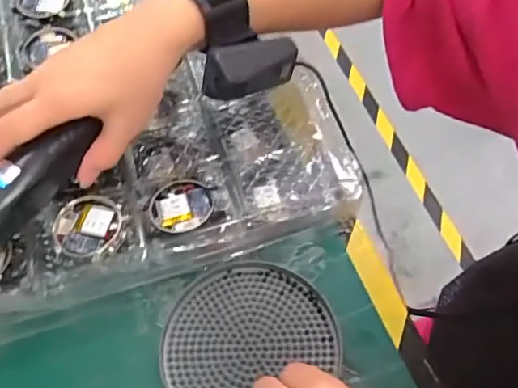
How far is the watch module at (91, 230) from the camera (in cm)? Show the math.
Edge pixels: (51, 227), (122, 227)
Actual span ~ 4.8 cm
Span in the image = 122 - 51 = 71 px
Focal length ~ 530 px
Depth = focal length * actual span / span in the image = 530 * 4.8 / 71 = 35.8 cm
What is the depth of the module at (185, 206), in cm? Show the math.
Edge pixels: (148, 206), (214, 206)
Actual span ~ 4.6 cm
Span in the image = 214 - 148 = 66 px
Depth = focal length * actual span / span in the image = 530 * 4.6 / 66 = 36.9 cm
